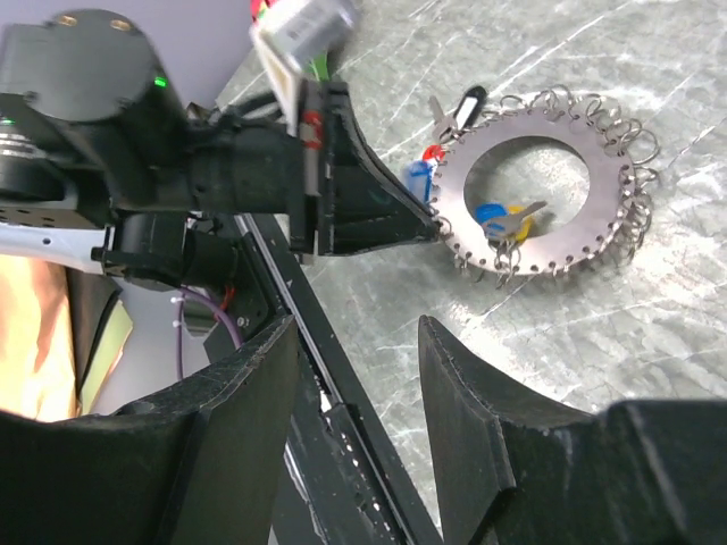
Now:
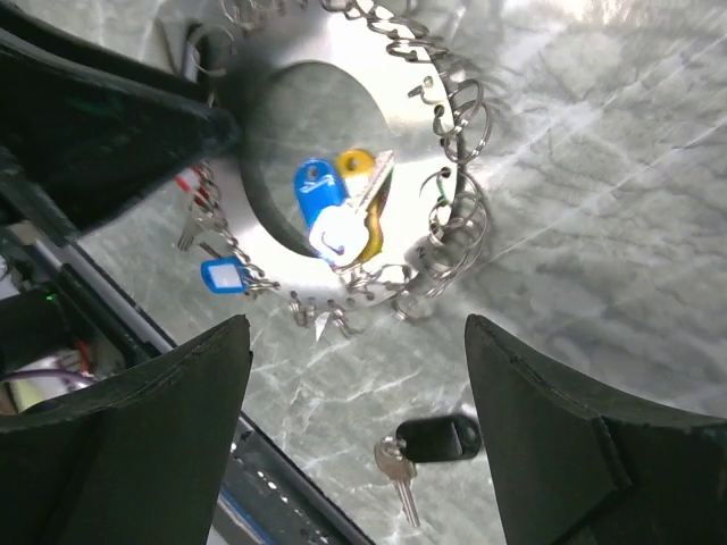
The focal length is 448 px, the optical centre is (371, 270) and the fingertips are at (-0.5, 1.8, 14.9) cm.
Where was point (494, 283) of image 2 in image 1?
[620, 323]
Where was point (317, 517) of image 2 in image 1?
[375, 485]
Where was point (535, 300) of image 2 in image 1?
[646, 339]
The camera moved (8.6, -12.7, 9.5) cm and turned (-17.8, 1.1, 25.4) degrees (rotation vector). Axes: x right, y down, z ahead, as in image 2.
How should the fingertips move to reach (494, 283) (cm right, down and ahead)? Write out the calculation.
Match in image 1: (620, 323)
Lens distortion: small
With the camera's turn undone = (620, 323) rotated by (17.8, -1.1, -25.4) degrees = (588, 71)
Parallax in y = 71 - 283 = -212 px
Pixels from centre = 71 - 270 = -199 px
Depth = (focal length * move down - pixels from centre * move ahead) / parallax = (448 * (-12.7) - (-199) * 9.5) / (-212) = (-5689.6 - (-1890.5)) / (-212) = -3799.1 / (-212) = 17.9 cm
Right of the camera = (x - centre x) * depth / focal length = (494 - 371) * 17.9 / 448 = 4.9 cm
Down from the camera = (y - centre y) * depth / focal length = (283 - 270) * 17.9 / 448 = 0.5 cm
From the fingertips = (right, down, depth) - fingertips = (4.9, 0.5, 17.9) - (-0.5, 1.8, 14.9) = (5.4, -1.3, 3.0) cm
Is that point where the fingertips would close? no
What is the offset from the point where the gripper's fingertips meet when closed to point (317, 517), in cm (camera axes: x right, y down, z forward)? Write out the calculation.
Match in image 1: (375, 485)
Lens distortion: small
With the camera's turn undone = (375, 485) rotated by (17.8, -1.1, -25.4) degrees = (422, 317)
Parallax in y = 317 - 517 = -200 px
Pixels from centre = 317 - 270 = 47 px
Depth = (focal length * move down - pixels from centre * move ahead) / parallax = (448 * (-12.7) - 47 * 9.5) / (-200) = (-5689.6 - 446.5) / (-200) = -6136.1 / (-200) = 30.7 cm
Right of the camera ~ -3.8 cm
Down from the camera ~ 17.1 cm
From the fingertips = (right, down, depth) - fingertips = (-3.8, 17.1, 30.7) - (-0.5, 1.8, 14.9) = (-3.3, 15.3, 15.8) cm
Is that point where the fingertips would close? no
